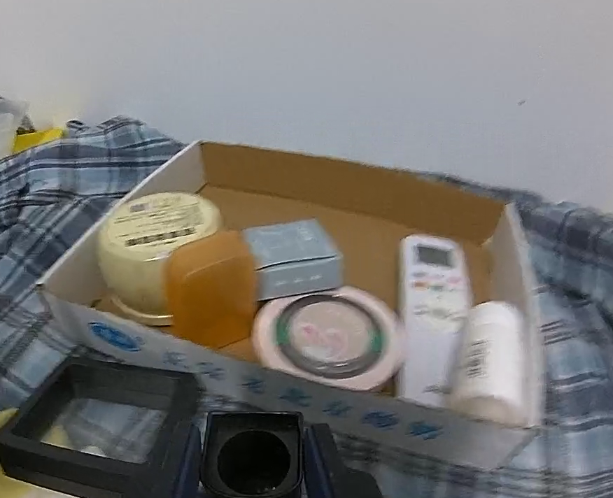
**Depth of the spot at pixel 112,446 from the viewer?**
16.3 centimetres

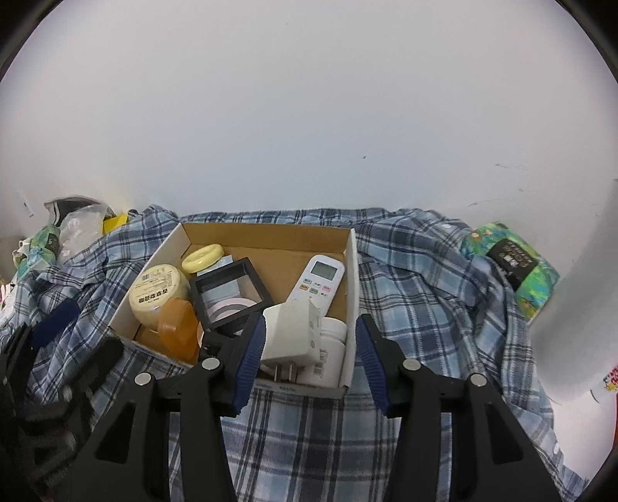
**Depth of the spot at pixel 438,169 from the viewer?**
31.2 centimetres

